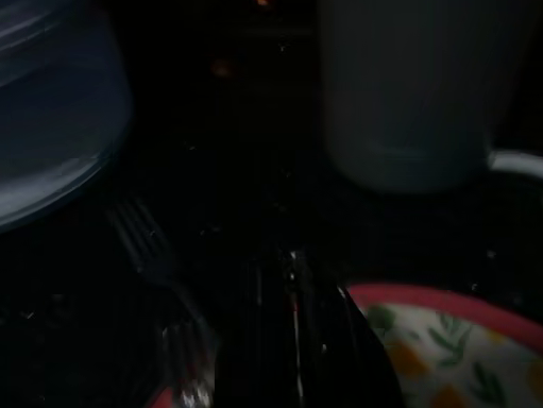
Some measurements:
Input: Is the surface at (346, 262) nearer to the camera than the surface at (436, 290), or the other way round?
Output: The surface at (436, 290).
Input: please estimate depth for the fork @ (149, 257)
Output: 9.4 inches.
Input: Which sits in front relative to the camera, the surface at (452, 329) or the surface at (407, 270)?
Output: The surface at (452, 329).
